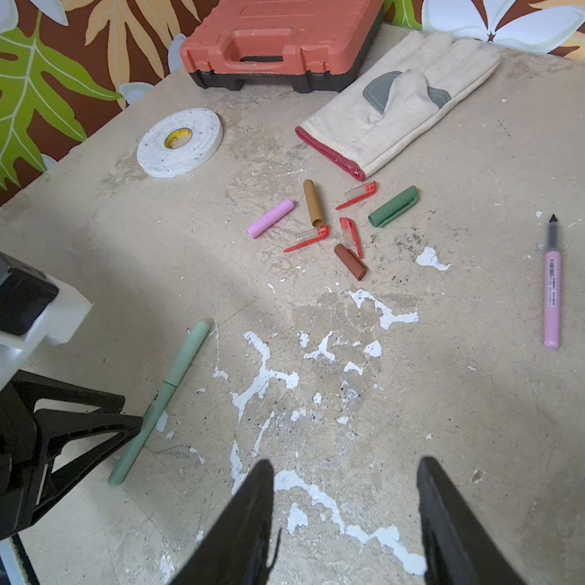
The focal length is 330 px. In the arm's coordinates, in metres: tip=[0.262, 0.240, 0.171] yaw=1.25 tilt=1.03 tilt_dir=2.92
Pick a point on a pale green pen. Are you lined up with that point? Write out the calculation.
Pale green pen: at (198, 334)
Going straight down, the gripper lands at: (382, 498)
Error right in the picture ≈ -0.161 m
Error up in the picture ≈ 0.122 m
Picture right, in the arm's axes = (cos(yaw), sin(yaw)) = (cos(1.25), sin(1.25)) = (0.315, 0.949)
Picture up, in the arm's axes = (-sin(yaw), cos(yaw)) = (-0.949, 0.315)
Move = error right · picture right + error up · picture up = -0.161 · (0.315, 0.949) + 0.122 · (-0.949, 0.315) = (-0.166, -0.114) m
New position = tip + move = (0.262, 0.240) + (-0.166, -0.114) = (0.096, 0.126) m
Length of the move = √((-0.166)² + (-0.114)²) = 0.201 m
Lined up (within 0.02 m)? 0.201 ≥ 0.02, so no
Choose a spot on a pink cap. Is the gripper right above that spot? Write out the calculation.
Pink cap: at (286, 205)
Going straight down, the gripper lands at: (382, 498)
Error right in the picture ≈ -0.086 m
Error up in the picture ≈ 0.257 m
Picture right, in the arm's axes = (cos(yaw), sin(yaw)) = (cos(1.25), sin(1.25)) = (0.315, 0.949)
Picture up, in the arm's axes = (-sin(yaw), cos(yaw)) = (-0.949, 0.315)
Move = error right · picture right + error up · picture up = -0.086 · (0.315, 0.949) + 0.257 · (-0.949, 0.315) = (-0.271, -0.001) m
New position = tip + move = (0.262, 0.240) + (-0.271, -0.001) = (-0.009, 0.239) m
Length of the move = √((-0.271)² + (-0.001)²) = 0.271 m
Lined up (within 0.02 m)? 0.271 ≥ 0.02, so no
